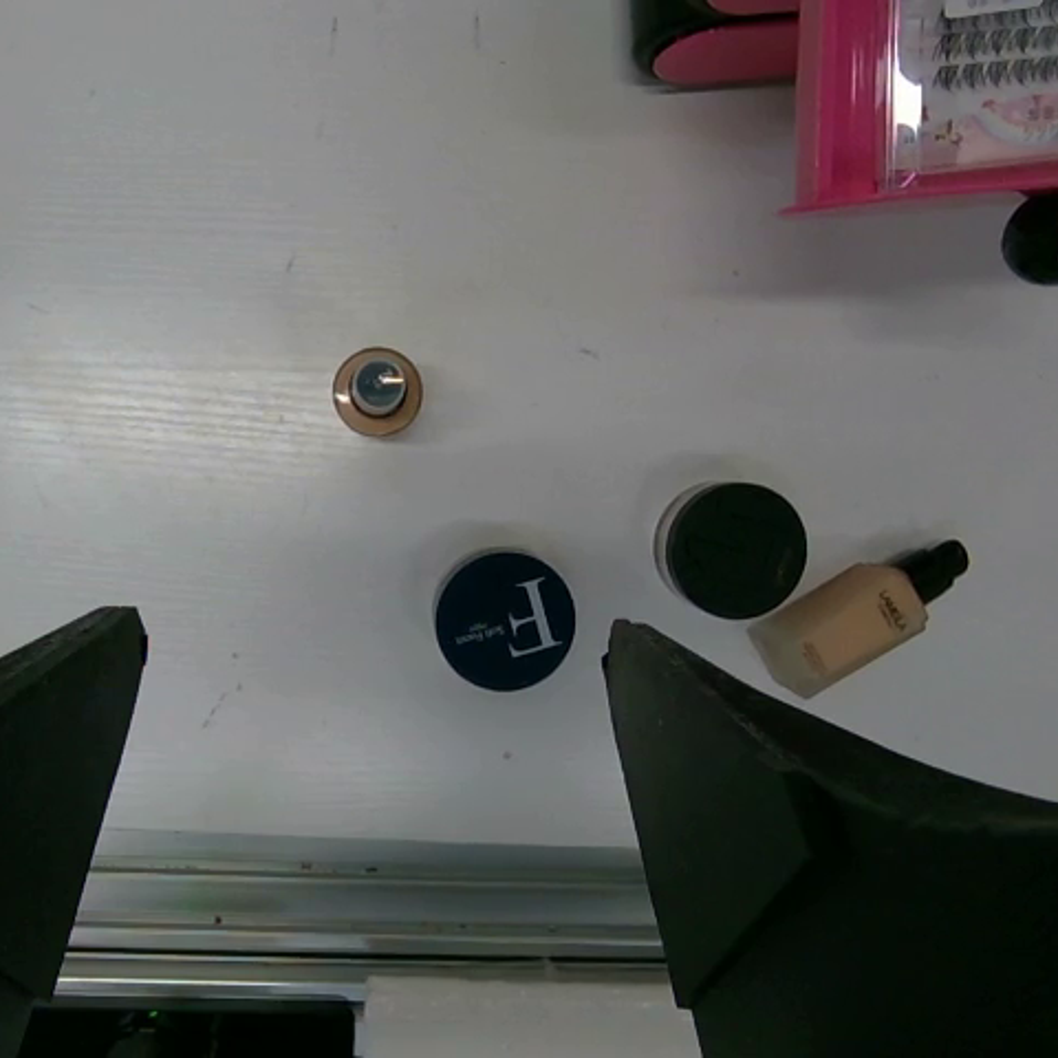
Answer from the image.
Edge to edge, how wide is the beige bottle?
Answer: 3.9 cm
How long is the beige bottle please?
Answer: 10.3 cm
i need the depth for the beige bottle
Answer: 38.5 cm
